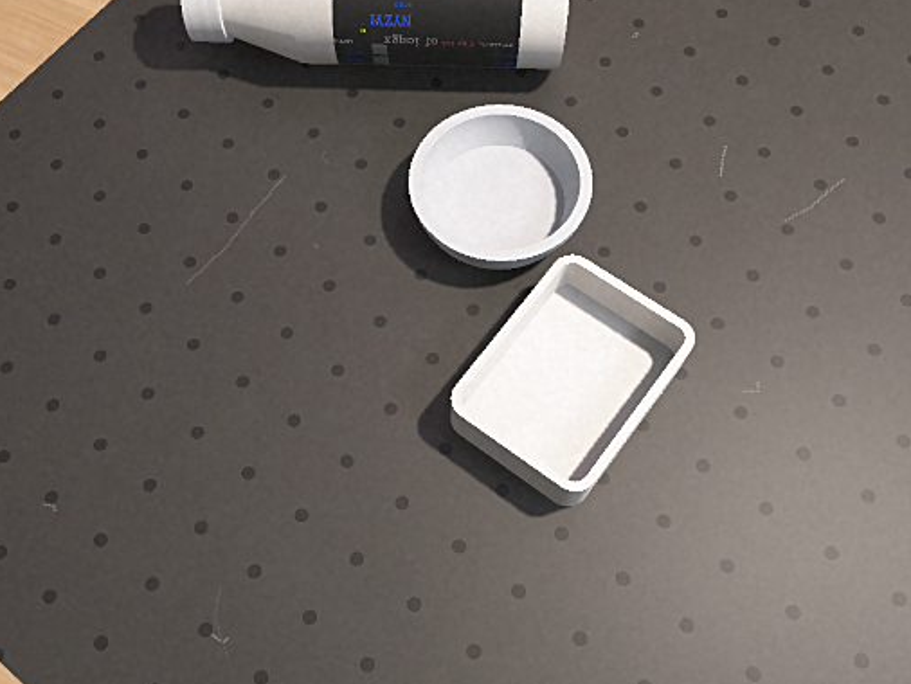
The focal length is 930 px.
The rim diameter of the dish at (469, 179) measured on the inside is 5.3 cm.
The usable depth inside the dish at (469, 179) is 1.2 cm.
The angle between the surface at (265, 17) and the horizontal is 65 degrees.
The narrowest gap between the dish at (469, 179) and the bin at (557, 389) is 0.5 cm.
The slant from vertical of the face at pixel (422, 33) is 18 degrees.
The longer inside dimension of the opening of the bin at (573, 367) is 6.1 cm.
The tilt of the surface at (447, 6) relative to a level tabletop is 48 degrees.
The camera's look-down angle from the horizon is 66 degrees.
